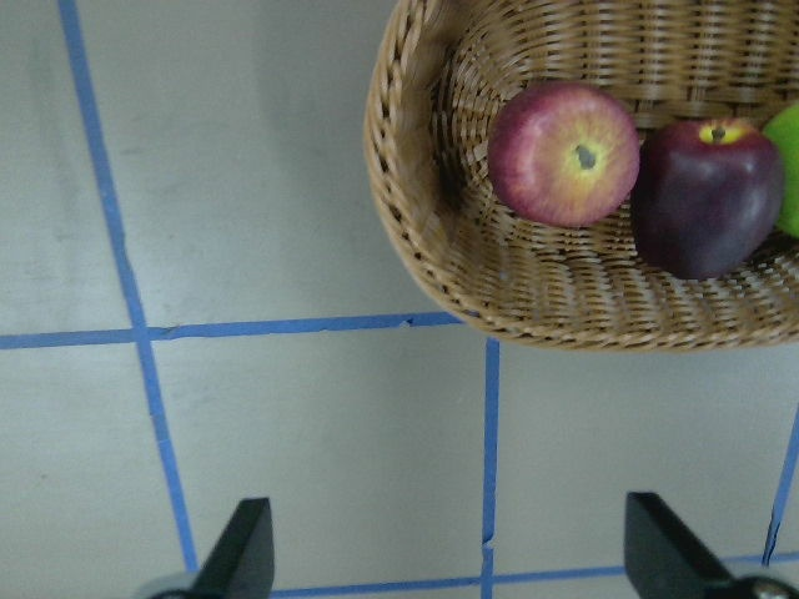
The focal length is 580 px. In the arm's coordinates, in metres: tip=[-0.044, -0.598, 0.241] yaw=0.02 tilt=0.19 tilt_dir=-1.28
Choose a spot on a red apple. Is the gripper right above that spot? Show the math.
Red apple: pixel (564, 137)
Where the gripper would land: (403, 290)
Gap right in the picture ~ 0.075 m
Gap up in the picture ~ 0.097 m
Picture right, in the arm's axes = (cos(yaw), sin(yaw)) = (cos(0.02), sin(0.02)) = (1.000, 0.020)
Picture up, in the arm's axes = (-sin(yaw), cos(yaw)) = (-0.020, 1.000)
Move = gap right * picture right + gap up * picture up = 0.075 * (1.000, 0.020) + 0.097 * (-0.020, 1.000) = (0.073, 0.099) m
Goal = tip + move = (-0.044, -0.598) + (0.073, 0.099) = (0.029, -0.499) m
Length of the move = sqrt(0.073**2 + 0.099**2) = 0.123 m
Lined up (within 0.02 m)? 0.123 >= 0.02, so no
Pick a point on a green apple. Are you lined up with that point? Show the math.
Green apple: pixel (780, 130)
Where the gripper would land: (403, 290)
Gap right in the picture ~ 0.211 m
Gap up in the picture ~ 0.098 m
Picture right, in the arm's axes = (cos(yaw), sin(yaw)) = (cos(0.02), sin(0.02)) = (1.000, 0.020)
Picture up, in the arm's axes = (-sin(yaw), cos(yaw)) = (-0.020, 1.000)
Move = gap right * picture right + gap up * picture up = 0.211 * (1.000, 0.020) + 0.098 * (-0.020, 1.000) = (0.209, 0.102) m
Goal = tip + move = (-0.044, -0.598) + (0.209, 0.102) = (0.165, -0.496) m
Length of the move = sqrt(0.209**2 + 0.102**2) = 0.233 m
Lined up (within 0.02 m)? 0.233 >= 0.02, so no
